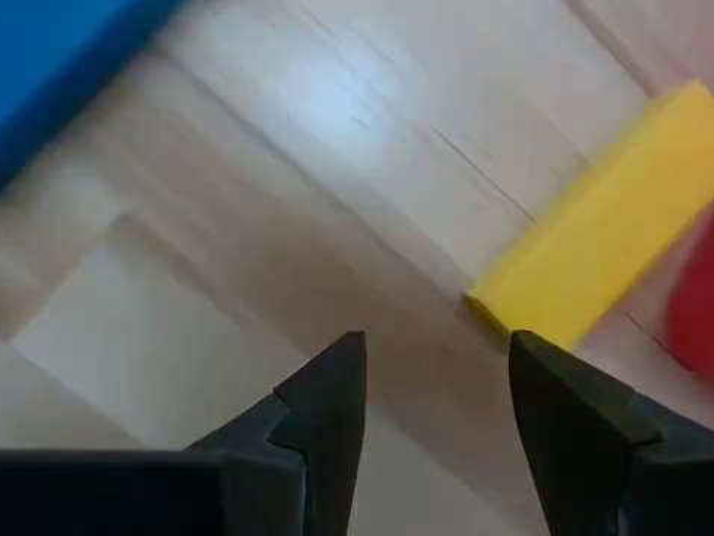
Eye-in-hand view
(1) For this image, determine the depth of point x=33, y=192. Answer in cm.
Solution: 11.8
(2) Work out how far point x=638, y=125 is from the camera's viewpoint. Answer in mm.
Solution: 121
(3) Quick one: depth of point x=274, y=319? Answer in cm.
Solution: 12.4
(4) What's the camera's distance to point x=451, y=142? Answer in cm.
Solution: 12.2
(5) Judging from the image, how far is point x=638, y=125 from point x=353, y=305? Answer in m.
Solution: 0.088
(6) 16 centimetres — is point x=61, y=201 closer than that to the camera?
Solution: Yes.
